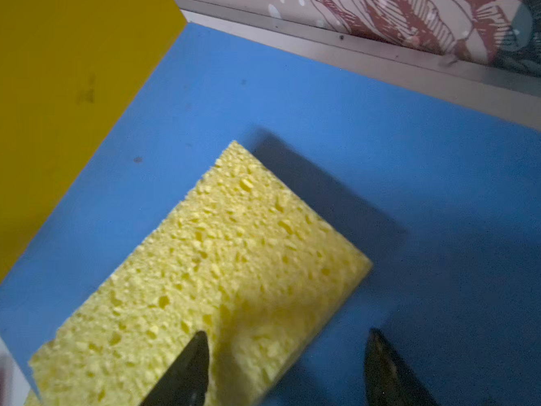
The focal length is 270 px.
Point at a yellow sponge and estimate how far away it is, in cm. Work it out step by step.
Pixel: (195, 269)
Endpoints: (113, 272), (256, 405)
Size in the image = √((256 - 113)² + (405 - 272)²) = 195 px
Actual size ≈ 7.7 cm
Depth = focal length × actual size / size in the image = 270 × 7.7 / 195 = 10.7 cm
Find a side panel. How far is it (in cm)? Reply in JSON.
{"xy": [5, 116], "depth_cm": 12.9}
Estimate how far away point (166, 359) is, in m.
0.10
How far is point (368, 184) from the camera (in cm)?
11.8
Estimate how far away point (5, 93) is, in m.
0.13
